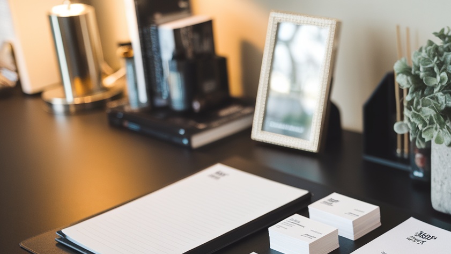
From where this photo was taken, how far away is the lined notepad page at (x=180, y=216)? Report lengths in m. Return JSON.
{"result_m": 1.251}
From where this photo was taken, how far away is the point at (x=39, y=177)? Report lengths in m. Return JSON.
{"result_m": 1.428}
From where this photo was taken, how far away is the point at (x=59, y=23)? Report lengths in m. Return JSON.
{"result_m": 1.635}
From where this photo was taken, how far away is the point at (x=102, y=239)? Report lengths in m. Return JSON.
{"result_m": 1.202}
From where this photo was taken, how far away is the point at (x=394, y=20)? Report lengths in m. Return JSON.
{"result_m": 1.415}
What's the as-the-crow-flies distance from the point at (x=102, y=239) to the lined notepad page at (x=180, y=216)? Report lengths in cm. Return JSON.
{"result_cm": 10.2}
